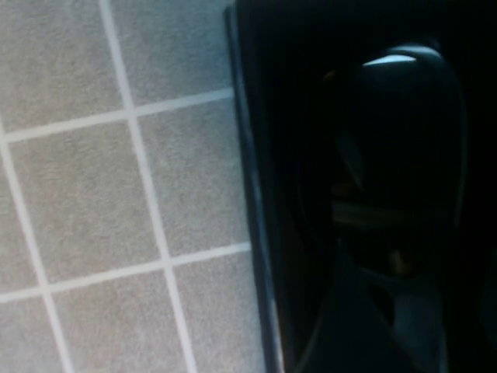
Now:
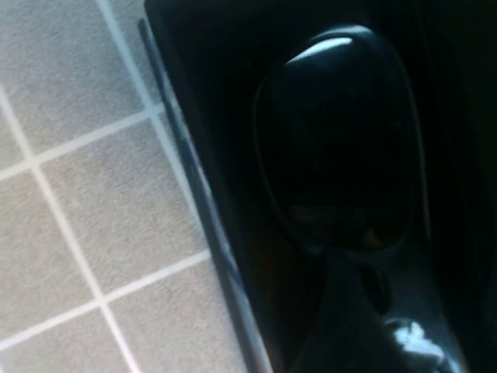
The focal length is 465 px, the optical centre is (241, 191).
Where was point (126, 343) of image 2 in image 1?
[181, 309]
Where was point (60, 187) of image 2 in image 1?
[152, 144]
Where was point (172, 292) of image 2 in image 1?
[236, 269]
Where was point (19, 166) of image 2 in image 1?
[117, 114]
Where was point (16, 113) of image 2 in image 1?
[125, 60]
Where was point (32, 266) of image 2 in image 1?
[107, 216]
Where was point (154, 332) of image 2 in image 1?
[210, 304]
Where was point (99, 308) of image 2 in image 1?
[162, 270]
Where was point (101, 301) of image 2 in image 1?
[166, 264]
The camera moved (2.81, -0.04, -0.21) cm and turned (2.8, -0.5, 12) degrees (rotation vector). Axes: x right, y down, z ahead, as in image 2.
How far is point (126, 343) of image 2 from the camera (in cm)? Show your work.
In image 1: (181, 309)
Lens distortion: small
Without the rotation = (181, 309) rotated by (-2.8, 0.5, -12) degrees = (213, 343)
Disparity in x = 213 − 126 = 87 px
Pixels from centre = 213 − 241 = -28 px
Depth = (focal length × move right − pixels from centre × move ahead) ÷ disparity = (465 × 2.81 − (-28) × (-0.21)) ÷ 87 = (1306.65 − 5.88) ÷ 87 = 1300.77 ÷ 87 = 15.0 cm
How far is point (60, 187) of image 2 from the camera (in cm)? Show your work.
In image 1: (152, 144)
Lens distortion: small
Without the rotation = (152, 144) rotated by (-2.8, 0.5, -12) degrees = (151, 186)
Disparity in x = 151 − 60 = 91 px
Pixels from centre = 151 − 241 = -90 px
Depth = (focal length × move right − pixels from centre × move ahead) ÷ disparity = (465 × 2.81 − (-90) × (-0.21)) ÷ 91 = (1306.65 − 18.9) ÷ 91 = 1287.75 ÷ 91 = 14.2 cm
